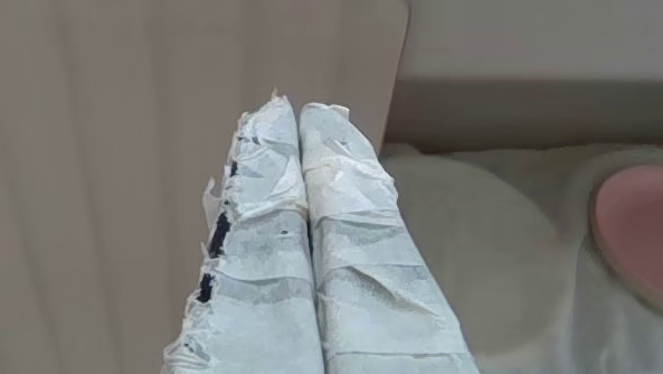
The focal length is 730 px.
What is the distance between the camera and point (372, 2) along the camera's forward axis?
13.36 inches

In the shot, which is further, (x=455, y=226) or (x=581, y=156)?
(x=581, y=156)

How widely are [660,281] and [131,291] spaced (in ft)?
1.650

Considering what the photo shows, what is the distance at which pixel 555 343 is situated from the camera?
0.691 m

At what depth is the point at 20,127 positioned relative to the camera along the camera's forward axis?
36.4cm

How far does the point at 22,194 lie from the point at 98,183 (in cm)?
4.5

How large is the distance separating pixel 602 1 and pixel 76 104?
0.260 m

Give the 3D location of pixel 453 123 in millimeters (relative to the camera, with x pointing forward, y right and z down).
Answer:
(902, 143, -77)

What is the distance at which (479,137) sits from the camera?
91.9 centimetres

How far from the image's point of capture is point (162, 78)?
1.158 ft

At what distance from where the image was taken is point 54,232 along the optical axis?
1.388 ft

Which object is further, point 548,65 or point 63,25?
point 548,65

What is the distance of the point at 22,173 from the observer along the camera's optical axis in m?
0.386

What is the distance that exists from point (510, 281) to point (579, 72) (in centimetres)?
36.3

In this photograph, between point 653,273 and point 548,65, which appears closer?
point 548,65

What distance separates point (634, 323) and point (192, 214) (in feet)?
1.551

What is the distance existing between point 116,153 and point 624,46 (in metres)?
0.267

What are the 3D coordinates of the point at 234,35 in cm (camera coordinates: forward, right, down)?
(34.2, -4.6, -7.1)

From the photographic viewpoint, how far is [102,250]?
43.8 centimetres

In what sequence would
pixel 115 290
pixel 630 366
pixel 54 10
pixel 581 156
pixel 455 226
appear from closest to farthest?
pixel 54 10, pixel 115 290, pixel 630 366, pixel 455 226, pixel 581 156

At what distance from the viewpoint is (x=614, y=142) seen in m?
0.930

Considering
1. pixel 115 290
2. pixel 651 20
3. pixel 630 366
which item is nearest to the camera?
pixel 651 20

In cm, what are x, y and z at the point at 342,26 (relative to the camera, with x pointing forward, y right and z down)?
(34.7, 0.5, -7.5)
